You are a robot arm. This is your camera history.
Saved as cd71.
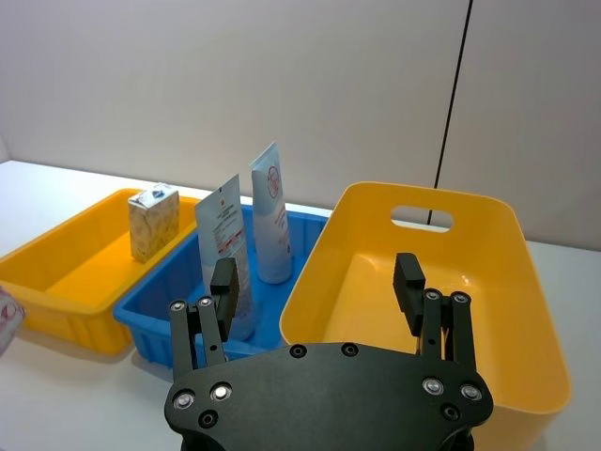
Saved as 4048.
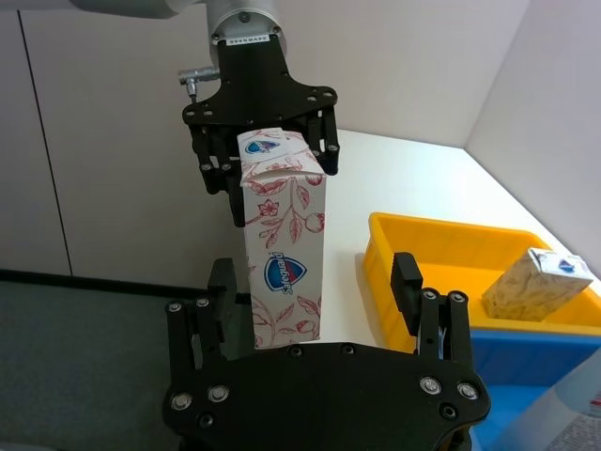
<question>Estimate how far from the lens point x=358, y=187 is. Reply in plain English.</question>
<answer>In camera coordinates, point x=358, y=187 has a depth of 68.5 cm.</answer>
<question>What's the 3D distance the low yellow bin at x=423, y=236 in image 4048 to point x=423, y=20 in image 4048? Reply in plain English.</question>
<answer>The 3D distance between the low yellow bin at x=423, y=236 in image 4048 and point x=423, y=20 in image 4048 comes to 56.0 cm.</answer>
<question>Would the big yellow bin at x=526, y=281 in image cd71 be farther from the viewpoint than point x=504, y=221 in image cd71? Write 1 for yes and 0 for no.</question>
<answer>0</answer>
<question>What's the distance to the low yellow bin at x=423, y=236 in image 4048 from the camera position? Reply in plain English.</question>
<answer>The low yellow bin at x=423, y=236 in image 4048 sits 46.8 cm from the camera.</answer>
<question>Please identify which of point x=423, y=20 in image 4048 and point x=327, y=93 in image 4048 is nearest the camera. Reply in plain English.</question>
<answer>The nearer to the camera, of point x=423, y=20 in image 4048 and point x=327, y=93 in image 4048, is point x=327, y=93 in image 4048.</answer>
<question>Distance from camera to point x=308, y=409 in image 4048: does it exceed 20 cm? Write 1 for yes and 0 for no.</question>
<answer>0</answer>
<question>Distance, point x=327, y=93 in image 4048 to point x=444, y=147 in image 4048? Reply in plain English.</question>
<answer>A straight line from point x=327, y=93 in image 4048 to point x=444, y=147 in image 4048 would be 79.3 cm long.</answer>
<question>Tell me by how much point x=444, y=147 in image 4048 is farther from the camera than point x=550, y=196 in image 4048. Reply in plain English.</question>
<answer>The depth of point x=444, y=147 in image 4048 minus the depth of point x=550, y=196 in image 4048 comes out to 25.3 cm.</answer>
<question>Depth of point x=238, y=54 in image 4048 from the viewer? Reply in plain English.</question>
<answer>As far as I can tell, point x=238, y=54 in image 4048 is 24.3 cm from the camera.</answer>
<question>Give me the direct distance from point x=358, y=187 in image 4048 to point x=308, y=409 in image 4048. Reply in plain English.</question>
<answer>Going straight from point x=358, y=187 in image 4048 to point x=308, y=409 in image 4048 covers 60.6 cm.</answer>
